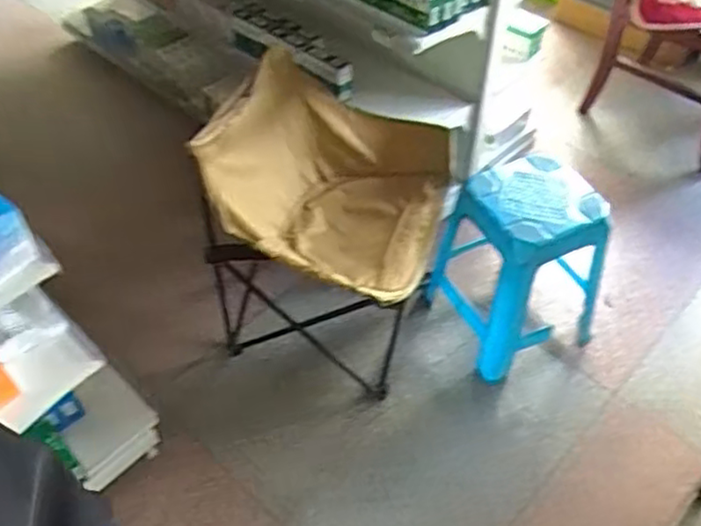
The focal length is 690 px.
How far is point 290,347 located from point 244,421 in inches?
8.45

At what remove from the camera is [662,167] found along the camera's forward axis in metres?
2.29

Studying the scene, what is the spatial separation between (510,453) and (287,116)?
3.026ft

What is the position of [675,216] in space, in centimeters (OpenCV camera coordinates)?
(97.0, -13.8, 208.9)

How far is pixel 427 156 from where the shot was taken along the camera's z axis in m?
1.61

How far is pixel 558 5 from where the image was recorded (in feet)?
8.39

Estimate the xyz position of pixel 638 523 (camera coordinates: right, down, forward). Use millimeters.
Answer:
(571, 518, 1385)

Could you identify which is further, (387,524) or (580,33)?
(580,33)

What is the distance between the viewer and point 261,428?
1575 mm

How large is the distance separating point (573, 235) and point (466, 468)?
21.76 inches

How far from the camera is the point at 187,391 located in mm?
1636

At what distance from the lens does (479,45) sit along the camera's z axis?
5.500 feet

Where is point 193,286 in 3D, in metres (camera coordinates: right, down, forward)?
(-0.419, 0.062, 1.836)

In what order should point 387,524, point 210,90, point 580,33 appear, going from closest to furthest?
point 387,524 < point 210,90 < point 580,33

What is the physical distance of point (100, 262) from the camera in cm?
187.4

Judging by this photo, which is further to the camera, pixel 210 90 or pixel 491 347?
pixel 210 90

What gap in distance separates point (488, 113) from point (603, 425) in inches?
34.98

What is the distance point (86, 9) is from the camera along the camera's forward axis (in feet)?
7.51

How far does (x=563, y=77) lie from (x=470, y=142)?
90.9 centimetres

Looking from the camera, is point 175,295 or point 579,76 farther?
point 579,76

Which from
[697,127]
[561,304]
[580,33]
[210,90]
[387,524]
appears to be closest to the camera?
[387,524]

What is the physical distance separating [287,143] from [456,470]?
0.83m

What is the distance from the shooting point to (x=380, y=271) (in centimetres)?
148.6
